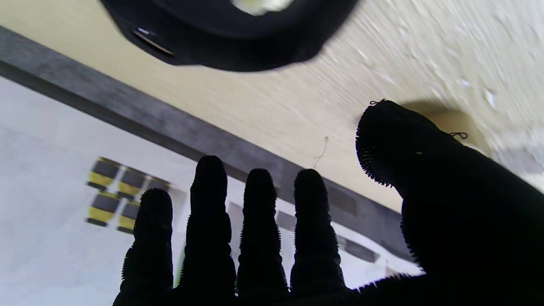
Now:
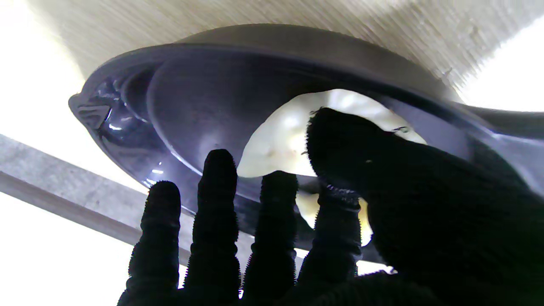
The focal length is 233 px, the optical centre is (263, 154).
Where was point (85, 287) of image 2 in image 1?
[47, 147]
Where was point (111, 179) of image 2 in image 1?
[63, 52]
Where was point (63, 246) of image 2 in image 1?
[18, 108]
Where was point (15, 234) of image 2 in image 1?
out of view
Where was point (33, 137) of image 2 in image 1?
out of view
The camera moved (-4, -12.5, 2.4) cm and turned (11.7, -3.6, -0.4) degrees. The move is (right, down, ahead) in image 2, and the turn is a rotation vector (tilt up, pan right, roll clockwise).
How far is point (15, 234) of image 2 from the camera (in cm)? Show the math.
In image 1: out of view, so can't triangulate
Depth ≈ 29.0 cm
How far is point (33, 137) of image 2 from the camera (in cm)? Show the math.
In image 1: out of view, so can't triangulate
Depth ≈ 29.3 cm
